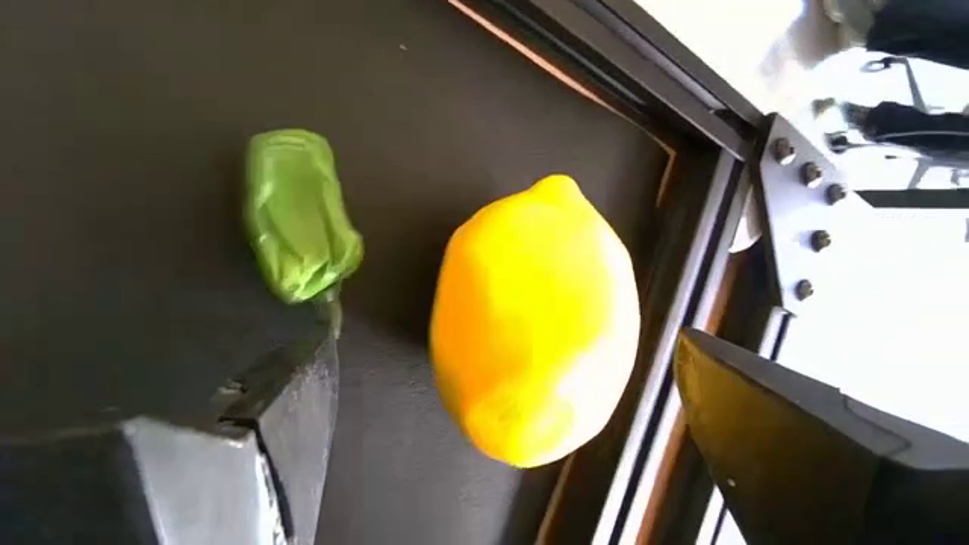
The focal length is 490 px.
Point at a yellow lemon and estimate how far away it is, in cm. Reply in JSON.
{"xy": [536, 302], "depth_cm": 11.2}
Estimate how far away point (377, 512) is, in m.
0.144
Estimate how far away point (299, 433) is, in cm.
7.7
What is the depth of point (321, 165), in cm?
10.8
